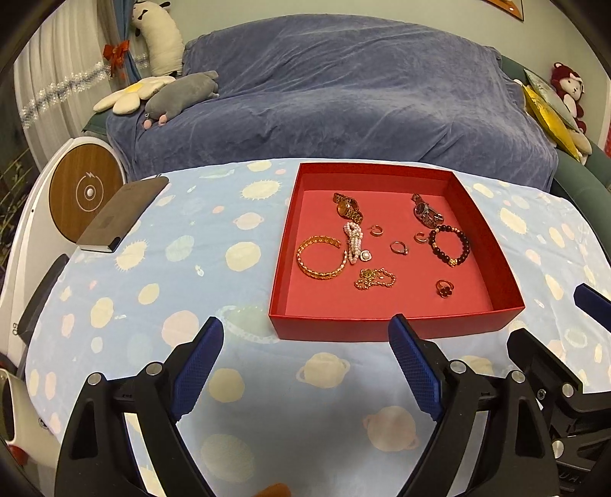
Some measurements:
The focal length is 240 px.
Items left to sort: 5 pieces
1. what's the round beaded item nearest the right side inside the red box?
A dark beaded bracelet
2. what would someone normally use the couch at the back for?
It's normally used for sitting or lounging on.
3. How far from the camera would you say the light blue spotted cloth seen at 191,268 is?
approx. 27.4 centimetres
4. Estimate, in the real 3D scene, the distance from the light blue spotted cloth seen at 191,268 to the shallow red box seen at 370,328.
approx. 22.2 centimetres
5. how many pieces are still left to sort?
There are 5 pieces left to sort.
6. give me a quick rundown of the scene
A table with a light blue spotted cloth holds an open red box with several pieces of jewelry in it. Behind it is a sofa under a blue-grey cover, with plush toys at both ends. Black gripper fingers with blue pads reach in from the bottom, and part of another gripper shows at the right.
